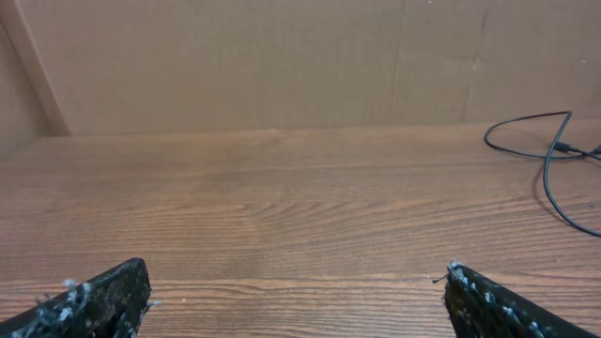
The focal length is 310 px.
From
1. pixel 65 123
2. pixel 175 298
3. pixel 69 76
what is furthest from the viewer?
pixel 65 123

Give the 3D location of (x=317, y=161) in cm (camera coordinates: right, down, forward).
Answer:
(2.7, -1.2, 49.7)

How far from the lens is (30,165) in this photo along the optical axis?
0.531 m

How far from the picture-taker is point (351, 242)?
33.6 centimetres

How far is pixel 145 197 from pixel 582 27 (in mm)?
773

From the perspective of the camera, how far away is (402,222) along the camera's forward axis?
14.17 inches

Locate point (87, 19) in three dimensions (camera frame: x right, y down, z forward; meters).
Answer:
(-0.371, -0.262, 0.525)

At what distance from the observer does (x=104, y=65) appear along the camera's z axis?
0.563 metres

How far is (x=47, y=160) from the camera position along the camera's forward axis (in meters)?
0.546

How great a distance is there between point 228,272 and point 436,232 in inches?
9.13

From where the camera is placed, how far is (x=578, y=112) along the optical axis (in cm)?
60.0

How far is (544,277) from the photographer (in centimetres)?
28.5

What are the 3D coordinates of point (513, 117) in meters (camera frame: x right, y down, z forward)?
(0.425, -0.104, 0.607)

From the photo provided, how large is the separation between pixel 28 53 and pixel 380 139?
662mm

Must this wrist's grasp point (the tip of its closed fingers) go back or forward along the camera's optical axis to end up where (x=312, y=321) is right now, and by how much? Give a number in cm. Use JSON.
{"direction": "forward", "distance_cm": 16.3}

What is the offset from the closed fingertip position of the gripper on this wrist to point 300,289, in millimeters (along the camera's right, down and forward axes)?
(0, 79, 192)

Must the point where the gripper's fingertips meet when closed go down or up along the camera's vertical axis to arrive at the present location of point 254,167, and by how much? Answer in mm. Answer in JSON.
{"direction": "up", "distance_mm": 37}

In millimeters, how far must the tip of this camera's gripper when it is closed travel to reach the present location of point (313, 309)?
196

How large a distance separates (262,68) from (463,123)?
1.334 feet

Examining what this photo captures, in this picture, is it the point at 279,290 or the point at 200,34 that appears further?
the point at 200,34

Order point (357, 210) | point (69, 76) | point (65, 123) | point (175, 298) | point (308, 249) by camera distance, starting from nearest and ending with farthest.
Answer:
point (175, 298), point (308, 249), point (357, 210), point (69, 76), point (65, 123)

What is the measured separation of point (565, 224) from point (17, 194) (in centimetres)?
73.4

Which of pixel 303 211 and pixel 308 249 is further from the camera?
pixel 303 211

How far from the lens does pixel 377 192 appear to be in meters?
0.414

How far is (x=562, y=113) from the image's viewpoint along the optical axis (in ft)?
1.972

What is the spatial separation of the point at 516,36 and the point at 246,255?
0.587 m

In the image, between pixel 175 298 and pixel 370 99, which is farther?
pixel 370 99
